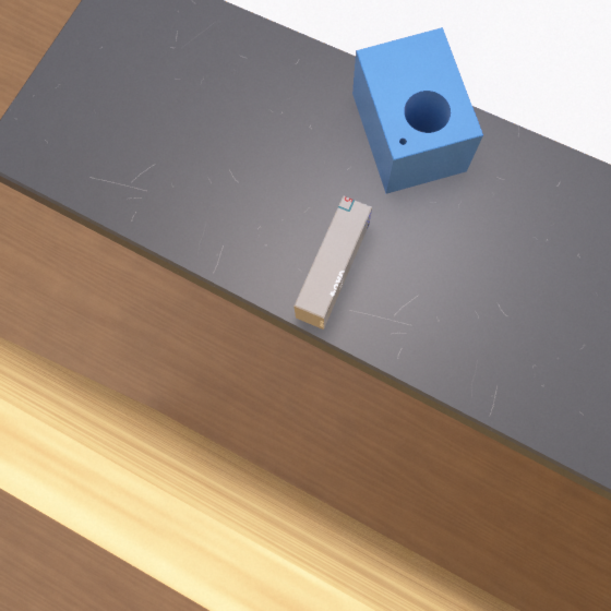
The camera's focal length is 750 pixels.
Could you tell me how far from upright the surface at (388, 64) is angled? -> ~90 deg
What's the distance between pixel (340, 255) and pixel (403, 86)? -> ~11.2 centimetres
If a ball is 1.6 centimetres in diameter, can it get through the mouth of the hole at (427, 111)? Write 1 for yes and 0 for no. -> 1
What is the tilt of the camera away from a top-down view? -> ~14 deg
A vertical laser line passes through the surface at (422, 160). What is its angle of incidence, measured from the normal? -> ~90 deg
